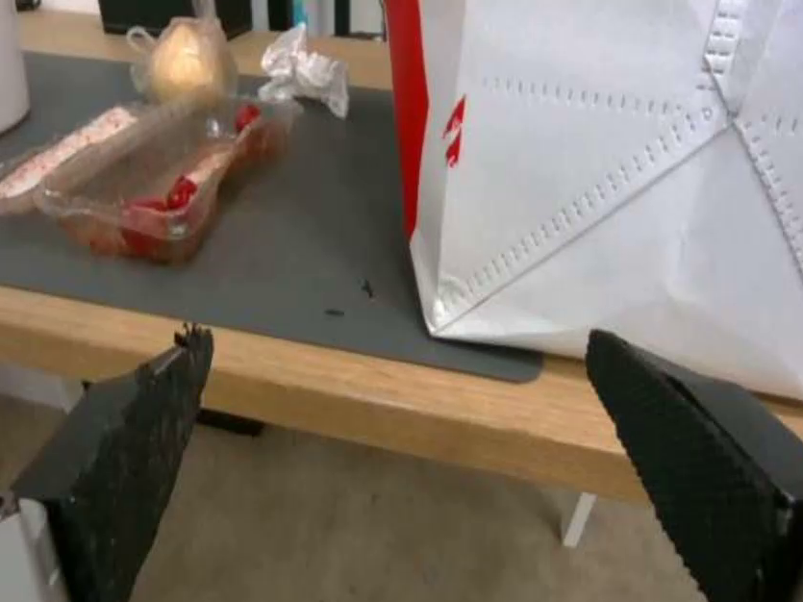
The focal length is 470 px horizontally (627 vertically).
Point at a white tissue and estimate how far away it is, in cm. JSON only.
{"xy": [301, 73], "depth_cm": 49.4}
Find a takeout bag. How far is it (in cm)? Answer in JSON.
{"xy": [615, 162], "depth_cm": 18.9}
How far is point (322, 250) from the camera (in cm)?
31.4
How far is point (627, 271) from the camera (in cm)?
20.3
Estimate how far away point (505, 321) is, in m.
0.230
